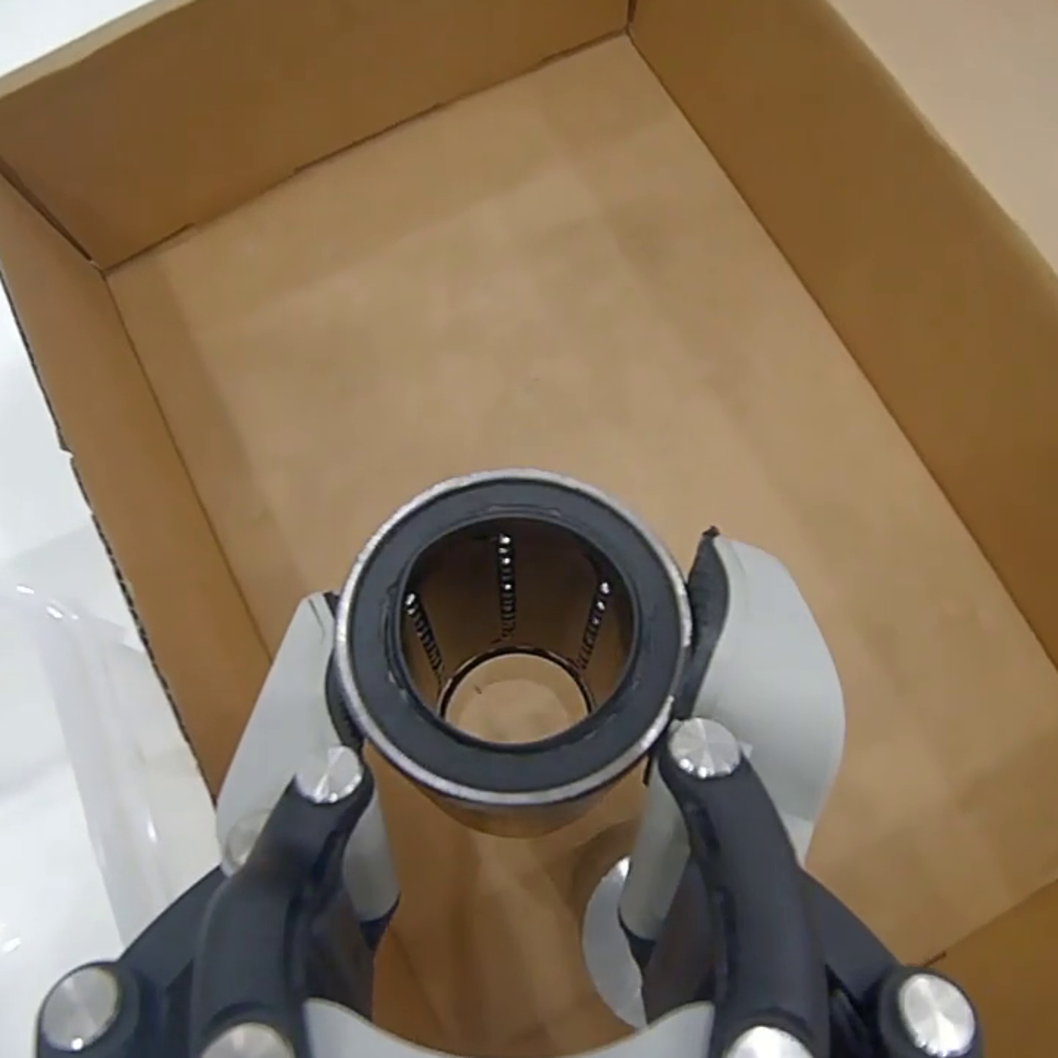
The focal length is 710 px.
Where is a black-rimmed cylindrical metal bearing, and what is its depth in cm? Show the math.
Location: (513, 759)
Edges: (409, 777), (616, 505)
Apparent span = sqrt((616 - 409)**2 + (777 - 505)**2) = 342 px
Physical span ~ 5.1 cm
Depth = focal length * physical span / apparent span = 710 * 5.1 / 342 = 10.6 cm
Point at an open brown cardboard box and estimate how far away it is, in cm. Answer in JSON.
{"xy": [537, 332], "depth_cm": 21.9}
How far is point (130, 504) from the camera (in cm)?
16.3
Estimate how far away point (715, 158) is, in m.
0.228
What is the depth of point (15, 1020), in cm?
19.0
